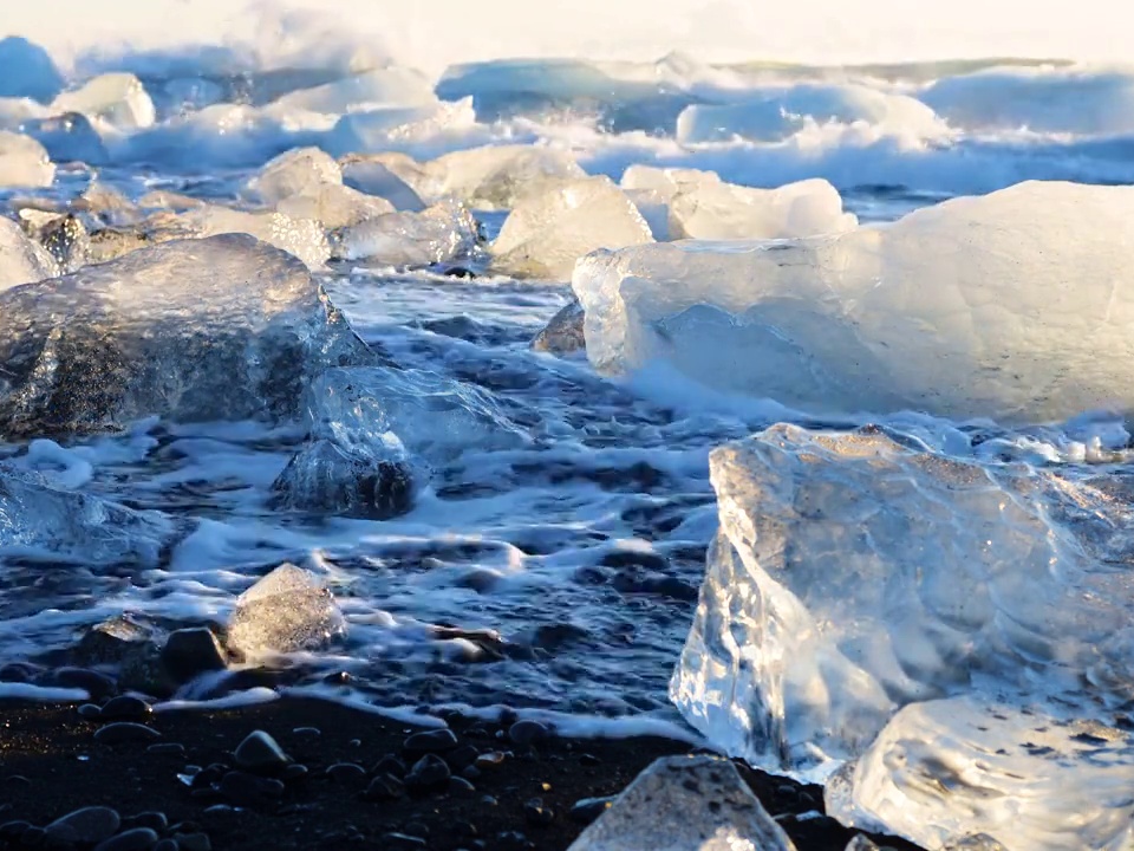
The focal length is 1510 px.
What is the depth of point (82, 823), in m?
1.914
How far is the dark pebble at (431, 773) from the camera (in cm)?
211.7
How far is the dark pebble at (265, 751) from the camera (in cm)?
215.0
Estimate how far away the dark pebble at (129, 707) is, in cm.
231.2
